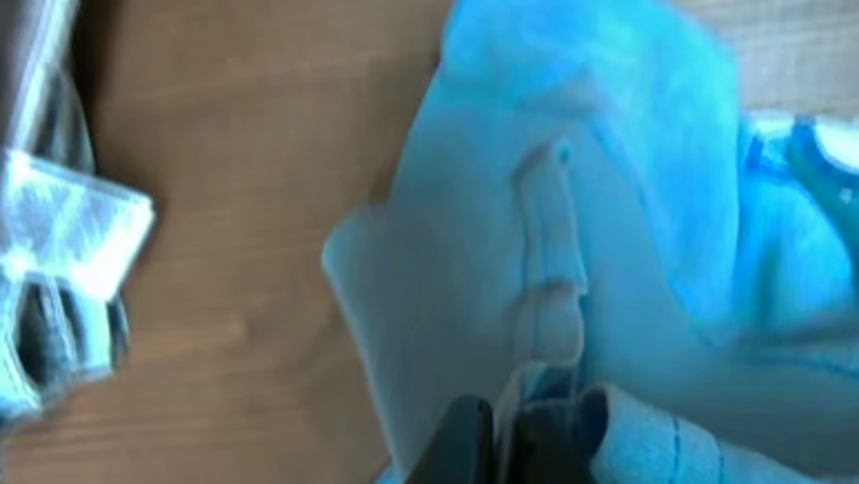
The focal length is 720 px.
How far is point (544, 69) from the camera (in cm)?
25.4
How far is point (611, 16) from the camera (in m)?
0.255
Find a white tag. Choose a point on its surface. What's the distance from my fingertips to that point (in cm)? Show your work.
Where the fingertips would meet: pixel (505, 435), depth ~ 9.5 cm
White tag: pixel (74, 220), depth ~ 24.8 cm
Forward = object depth - fingertip depth = 24.8 - 9.5 = 15.3 cm
Right of the fingertips ~ -15.1 cm
Down from the fingertips ~ -2.0 cm
Total distance = sqrt(forward**2 + right**2 + down**2) = sqrt(15.3**2 + (-15.1)**2 + (-2.0)**2) = 21.6 cm
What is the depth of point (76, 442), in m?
0.300
